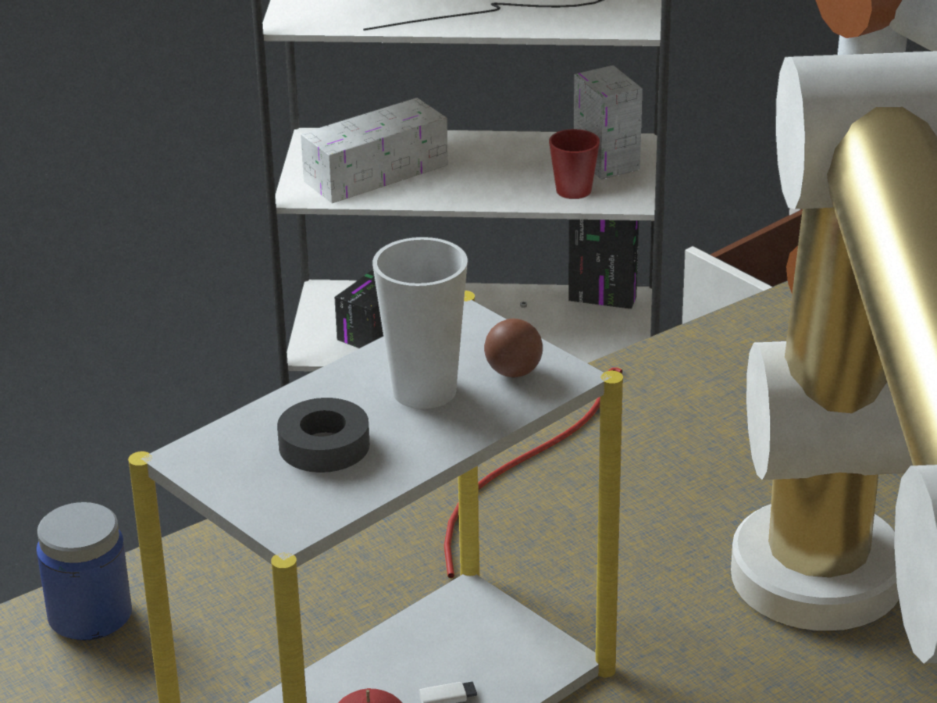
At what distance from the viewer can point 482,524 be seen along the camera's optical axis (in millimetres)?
1925

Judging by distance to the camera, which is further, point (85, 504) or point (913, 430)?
point (85, 504)

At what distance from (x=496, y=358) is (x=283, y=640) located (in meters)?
0.266

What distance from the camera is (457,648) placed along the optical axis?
1770 millimetres

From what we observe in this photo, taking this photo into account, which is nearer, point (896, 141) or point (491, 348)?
point (896, 141)

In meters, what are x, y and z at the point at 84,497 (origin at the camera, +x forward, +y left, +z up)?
(3.276, 0.569, -0.216)

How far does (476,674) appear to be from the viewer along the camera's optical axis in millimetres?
1744

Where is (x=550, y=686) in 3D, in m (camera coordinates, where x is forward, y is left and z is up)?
(1.730, -0.064, -0.262)

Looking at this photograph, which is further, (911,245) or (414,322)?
(414,322)

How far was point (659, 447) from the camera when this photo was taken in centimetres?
201.7

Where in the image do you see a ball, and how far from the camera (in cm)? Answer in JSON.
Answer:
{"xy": [513, 347], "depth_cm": 158.3}

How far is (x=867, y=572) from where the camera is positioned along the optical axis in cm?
180.6

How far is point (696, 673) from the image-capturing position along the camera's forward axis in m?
1.757

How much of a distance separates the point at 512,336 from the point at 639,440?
1.539 feet

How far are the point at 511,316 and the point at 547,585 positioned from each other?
4.447 feet

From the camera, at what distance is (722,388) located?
82.53 inches

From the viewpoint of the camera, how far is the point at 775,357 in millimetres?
1726

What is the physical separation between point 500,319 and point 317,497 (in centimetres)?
25.5
